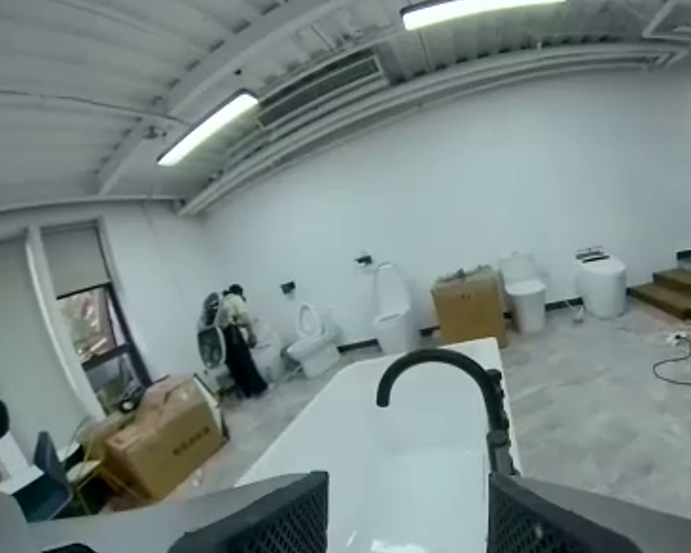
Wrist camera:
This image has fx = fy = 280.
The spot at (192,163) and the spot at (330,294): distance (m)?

2.39 m

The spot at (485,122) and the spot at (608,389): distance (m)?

2.80 m

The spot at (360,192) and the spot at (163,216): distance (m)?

2.67 m

